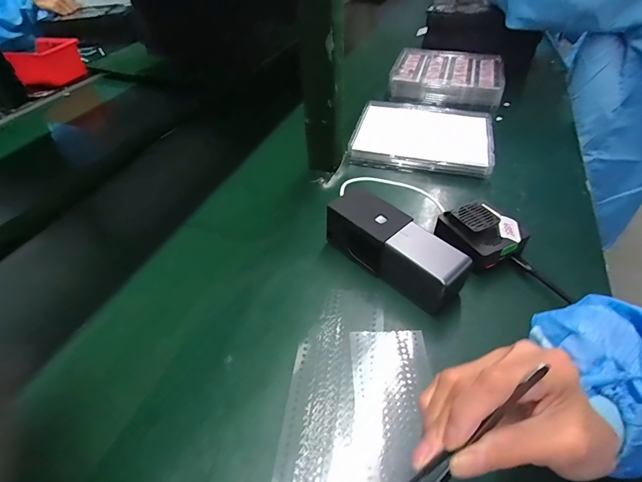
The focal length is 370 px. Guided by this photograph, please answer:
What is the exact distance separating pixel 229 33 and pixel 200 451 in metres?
1.114

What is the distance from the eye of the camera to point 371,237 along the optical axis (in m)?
0.380

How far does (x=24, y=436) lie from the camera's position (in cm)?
25.0

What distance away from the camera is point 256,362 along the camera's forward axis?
0.342 metres

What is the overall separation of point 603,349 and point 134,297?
41.9cm

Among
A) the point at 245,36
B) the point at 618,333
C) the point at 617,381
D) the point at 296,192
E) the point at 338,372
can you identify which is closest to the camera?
the point at 617,381

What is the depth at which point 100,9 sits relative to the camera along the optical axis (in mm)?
1040

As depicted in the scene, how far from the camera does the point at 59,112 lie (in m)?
0.811

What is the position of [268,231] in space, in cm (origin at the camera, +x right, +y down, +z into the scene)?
(-7.0, -1.2, 48.8)

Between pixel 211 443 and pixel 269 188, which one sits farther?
pixel 269 188

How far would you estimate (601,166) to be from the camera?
0.737 metres

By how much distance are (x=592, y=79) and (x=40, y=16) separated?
4.524 feet

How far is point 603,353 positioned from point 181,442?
1.010ft

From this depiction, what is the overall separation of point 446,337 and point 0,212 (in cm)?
110.4

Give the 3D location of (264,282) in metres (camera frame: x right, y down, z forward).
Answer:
(-0.065, 0.048, 0.423)

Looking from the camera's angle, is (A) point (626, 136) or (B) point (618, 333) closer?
(B) point (618, 333)

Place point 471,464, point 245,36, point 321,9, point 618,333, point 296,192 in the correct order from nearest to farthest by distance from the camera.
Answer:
point 471,464 → point 618,333 → point 321,9 → point 296,192 → point 245,36

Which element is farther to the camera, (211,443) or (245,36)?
(245,36)

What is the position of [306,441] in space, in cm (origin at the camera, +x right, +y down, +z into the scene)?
(-1.2, 16.0, 29.2)

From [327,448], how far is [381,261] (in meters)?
0.184

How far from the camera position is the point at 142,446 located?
27.5cm

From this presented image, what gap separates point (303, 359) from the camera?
342mm

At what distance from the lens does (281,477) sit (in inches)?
10.84
